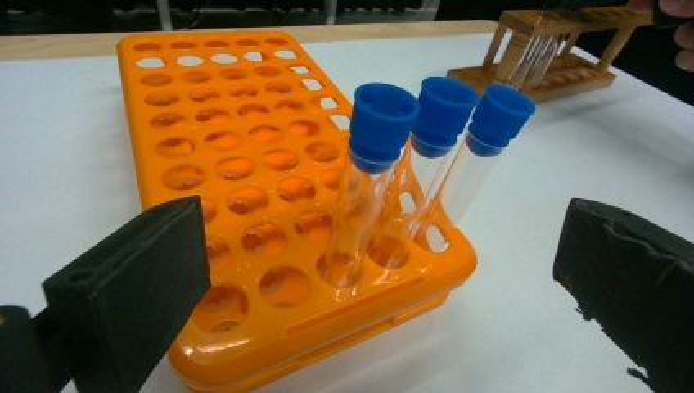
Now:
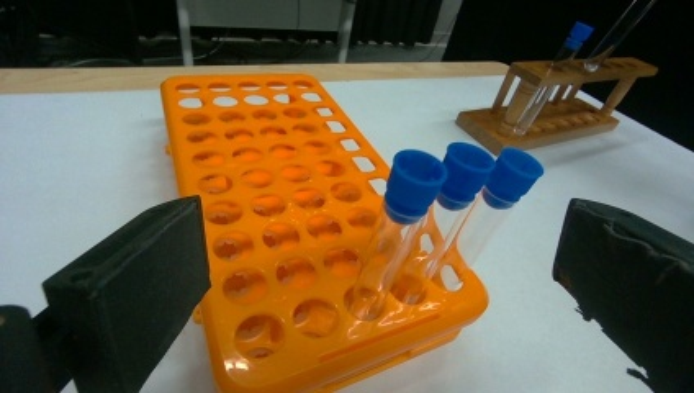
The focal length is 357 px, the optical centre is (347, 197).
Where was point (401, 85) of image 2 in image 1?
[387, 45]
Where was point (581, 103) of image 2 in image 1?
[577, 59]
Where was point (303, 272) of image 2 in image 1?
[277, 240]
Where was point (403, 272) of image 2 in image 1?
[383, 234]
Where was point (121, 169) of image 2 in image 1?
[81, 140]
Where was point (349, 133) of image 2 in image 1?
[326, 90]
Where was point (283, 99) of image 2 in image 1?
[255, 57]
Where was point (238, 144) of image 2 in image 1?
[202, 105]
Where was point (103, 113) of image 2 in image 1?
[61, 81]
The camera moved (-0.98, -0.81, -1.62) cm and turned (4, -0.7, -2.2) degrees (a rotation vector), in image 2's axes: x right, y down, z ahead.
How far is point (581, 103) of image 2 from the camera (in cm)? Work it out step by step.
In image 1: (577, 59)
Lens distortion: small
Corrected for the turn = (577, 59) rotated by (-4, 0.7, 2.2) degrees = (582, 95)
Shift in y = 95 - 103 = -8 px, too small to triangulate
Depth by eye ~ 49.1 cm
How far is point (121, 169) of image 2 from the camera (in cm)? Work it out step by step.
In image 1: (81, 140)
Lens distortion: small
Corrected for the turn = (81, 140) rotated by (-4, 0.7, 2.2) degrees = (92, 156)
Shift in x = 92 - 121 = -29 px
Pixels from centre = 92 - 347 = -255 px
Depth = (focal length * move right - pixels from centre * move ahead) / shift = (357 * (-0.98) - (-255) * (-1.62)) / (-29) = (-349.86 - 413.1) / (-29) = -762.96 / (-29) = 26.3 cm
